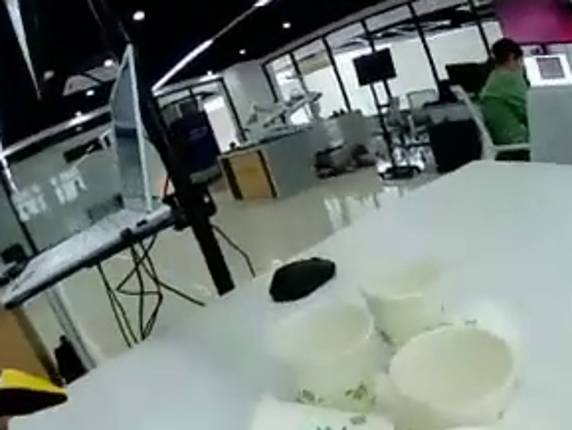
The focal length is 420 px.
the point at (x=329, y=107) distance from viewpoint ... 5.53 m
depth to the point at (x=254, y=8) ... 4.48 m
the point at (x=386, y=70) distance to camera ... 3.83 m
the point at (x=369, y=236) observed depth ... 0.70 m
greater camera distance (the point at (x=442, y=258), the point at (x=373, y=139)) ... The point at (x=373, y=139)
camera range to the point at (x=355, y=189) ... 4.41 m
